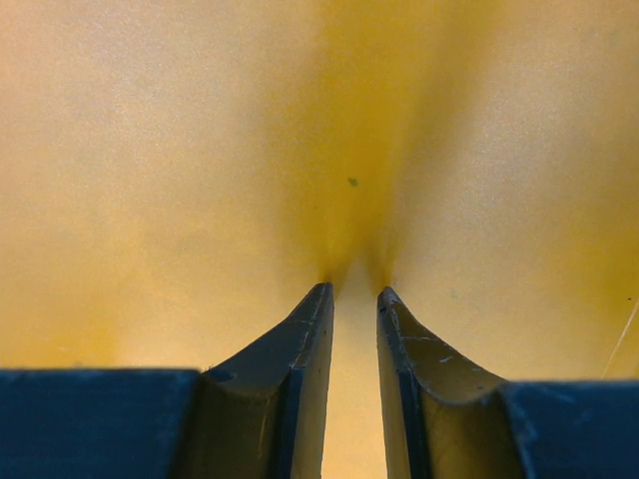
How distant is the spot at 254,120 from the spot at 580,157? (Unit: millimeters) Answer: 98 millimeters
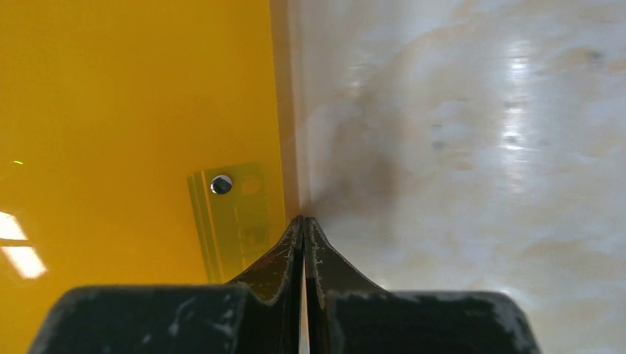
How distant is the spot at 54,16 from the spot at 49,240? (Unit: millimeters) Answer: 119 millimeters
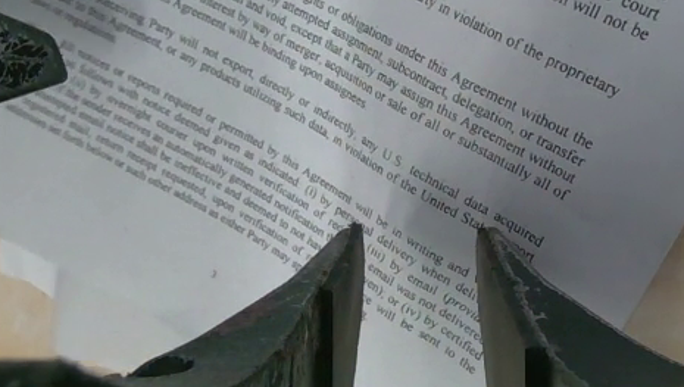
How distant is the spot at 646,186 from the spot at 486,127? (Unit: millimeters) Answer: 37 millimeters
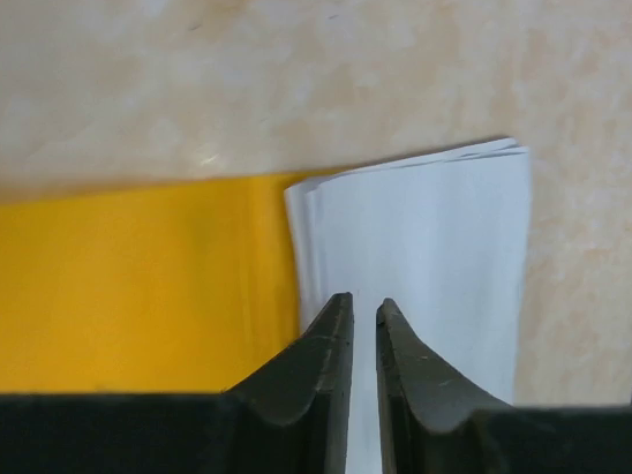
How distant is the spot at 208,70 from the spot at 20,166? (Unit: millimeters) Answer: 95 millimeters
